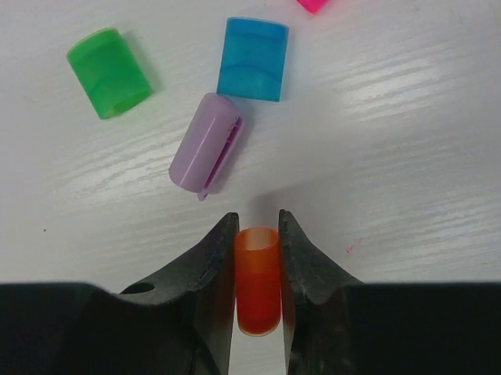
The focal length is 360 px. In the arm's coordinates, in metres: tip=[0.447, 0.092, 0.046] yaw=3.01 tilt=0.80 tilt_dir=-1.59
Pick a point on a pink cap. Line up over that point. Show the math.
Pink cap: at (214, 129)
Spot straight below the gripper: (259, 220)
Error right in the image ≈ -0.017 m
Error up in the image ≈ 0.037 m
Image right, in the arm's axes = (cos(yaw), sin(yaw)) = (cos(3.01), sin(3.01)) = (-0.991, 0.131)
Image up, in the arm's axes = (-sin(yaw), cos(yaw)) = (-0.131, -0.991)
Move = error right × image right + error up × image up = -0.017 × (-0.991, 0.131) + 0.037 × (-0.131, -0.991) = (0.012, -0.039) m
Goal = tip + move = (0.447, 0.092) + (0.012, -0.039) = (0.459, 0.053) m
Distance to move = √(0.012² + (-0.039)²) = 0.041 m
Lined up before moving (within 0.02 m)? 0.041 ≥ 0.02, so no
